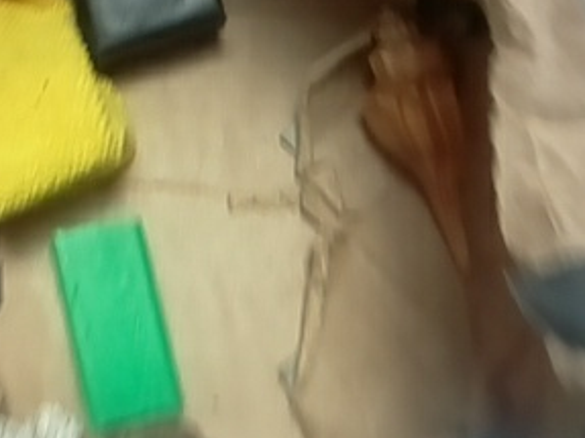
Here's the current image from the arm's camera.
Q: How far is the surface at x=270, y=249 to the surface at x=129, y=155?
A) 5.7 centimetres
B) 2.3 centimetres
C) 3.6 centimetres
D) 1.4 centimetres
A: A
Q: How far is the surface at x=553, y=339 to the surface at x=327, y=249?
A) 1.8 centimetres
B) 6.0 centimetres
C) 3.3 centimetres
D) 10.8 centimetres
A: D
Q: How far is the surface at x=172, y=233 to the surface at x=239, y=7?
A) 2.0 centimetres
B) 8.5 centimetres
C) 4.2 centimetres
D) 17.5 centimetres
A: B
